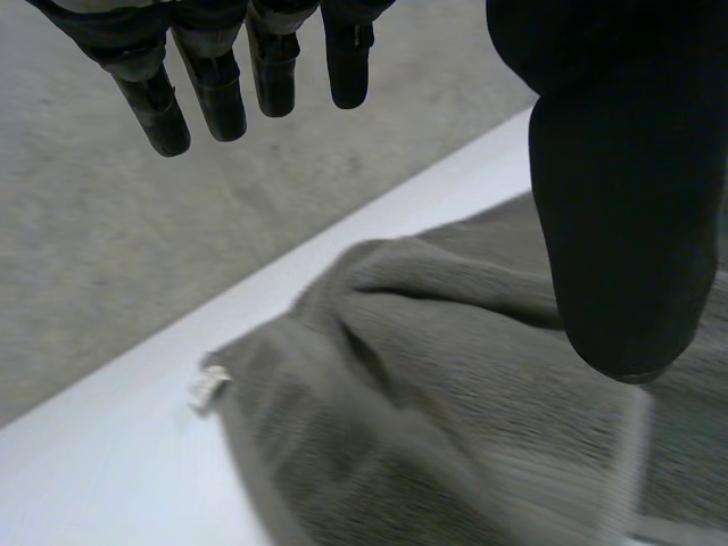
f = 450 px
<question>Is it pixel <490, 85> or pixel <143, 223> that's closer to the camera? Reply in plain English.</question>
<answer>Pixel <143, 223>, I think.</answer>
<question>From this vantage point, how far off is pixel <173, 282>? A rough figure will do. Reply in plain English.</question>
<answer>About 64 cm.</answer>
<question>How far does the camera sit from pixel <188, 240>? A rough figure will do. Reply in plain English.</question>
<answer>That's 64 cm.</answer>
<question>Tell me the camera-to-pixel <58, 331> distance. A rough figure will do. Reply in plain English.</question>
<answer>58 cm.</answer>
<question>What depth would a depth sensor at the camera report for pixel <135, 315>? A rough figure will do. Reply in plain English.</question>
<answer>The camera is 62 cm from pixel <135, 315>.</answer>
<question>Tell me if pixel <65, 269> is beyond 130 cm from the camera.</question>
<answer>No.</answer>
